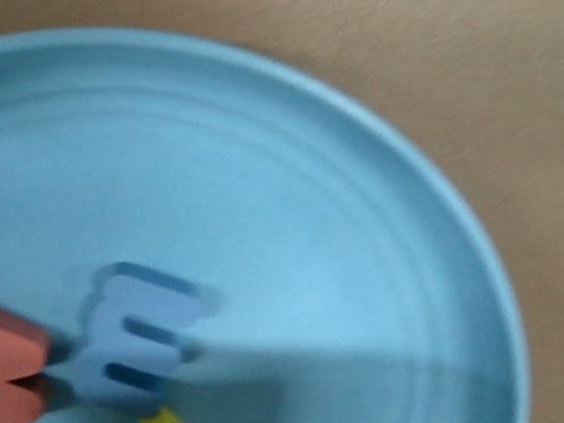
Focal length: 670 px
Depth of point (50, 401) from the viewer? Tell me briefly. Point (50, 401) lies at roughly 16.8 centimetres from the camera.
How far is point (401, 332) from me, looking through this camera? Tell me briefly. Point (401, 332) lies at roughly 17.3 centimetres from the camera.
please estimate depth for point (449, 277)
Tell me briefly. From the viewpoint of this photo, point (449, 277) is 16.2 centimetres away.
